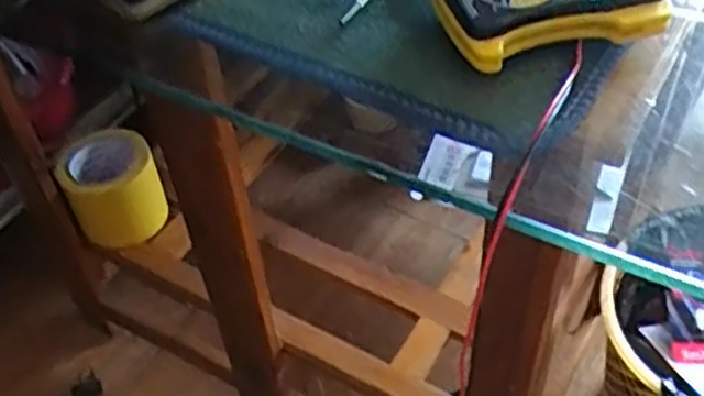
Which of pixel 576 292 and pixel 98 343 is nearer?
pixel 576 292

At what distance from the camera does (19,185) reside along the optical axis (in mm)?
1084

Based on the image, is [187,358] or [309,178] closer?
[187,358]

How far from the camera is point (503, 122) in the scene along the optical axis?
41.2 cm

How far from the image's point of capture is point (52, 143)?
111.3 centimetres

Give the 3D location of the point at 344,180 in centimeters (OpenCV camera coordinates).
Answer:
(-1.2, -2.8, 129.3)

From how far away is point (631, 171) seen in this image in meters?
0.868

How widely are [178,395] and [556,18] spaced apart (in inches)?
30.86

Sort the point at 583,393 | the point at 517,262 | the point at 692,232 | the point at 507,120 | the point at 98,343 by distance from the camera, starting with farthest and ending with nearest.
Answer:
the point at 98,343 > the point at 583,393 > the point at 692,232 > the point at 517,262 > the point at 507,120

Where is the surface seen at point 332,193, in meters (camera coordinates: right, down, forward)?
(-0.031, -0.008, 1.285)

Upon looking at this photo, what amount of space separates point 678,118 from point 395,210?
1.434ft

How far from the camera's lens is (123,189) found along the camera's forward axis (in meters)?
0.935

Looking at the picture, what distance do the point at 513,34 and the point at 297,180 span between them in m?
0.913

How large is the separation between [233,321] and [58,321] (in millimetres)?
384

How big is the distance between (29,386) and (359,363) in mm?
464

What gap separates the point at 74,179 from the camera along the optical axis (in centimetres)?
93.9

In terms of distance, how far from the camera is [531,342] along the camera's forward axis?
23.55 inches

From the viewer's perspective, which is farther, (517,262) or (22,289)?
(22,289)

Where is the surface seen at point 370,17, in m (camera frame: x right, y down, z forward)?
(0.010, -0.104, 0.459)

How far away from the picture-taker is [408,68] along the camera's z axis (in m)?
0.440

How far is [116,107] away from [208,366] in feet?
1.365

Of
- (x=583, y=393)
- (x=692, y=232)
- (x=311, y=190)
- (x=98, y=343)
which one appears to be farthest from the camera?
(x=311, y=190)

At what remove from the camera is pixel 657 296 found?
3.030ft
